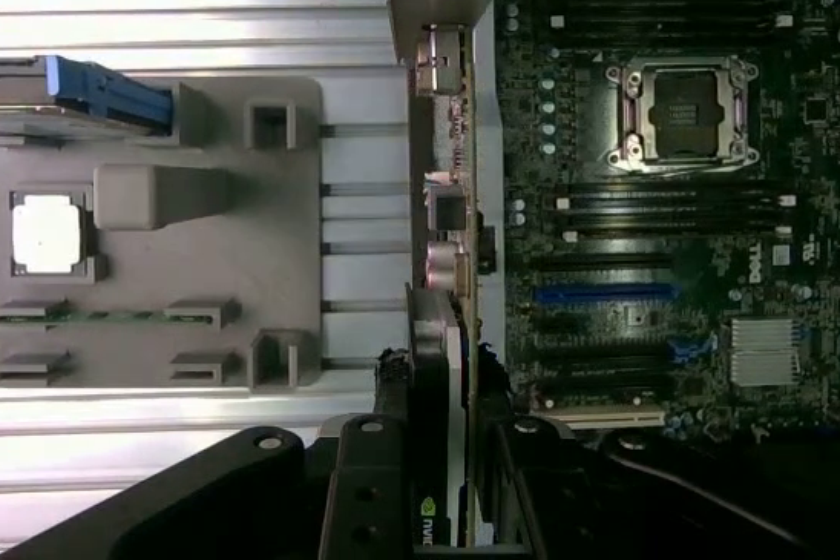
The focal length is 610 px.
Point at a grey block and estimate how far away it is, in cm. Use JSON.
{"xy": [138, 195], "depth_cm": 26.2}
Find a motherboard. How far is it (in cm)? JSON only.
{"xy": [704, 177], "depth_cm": 39.6}
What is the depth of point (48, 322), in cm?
37.5
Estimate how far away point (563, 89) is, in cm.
39.3
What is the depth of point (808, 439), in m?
0.399
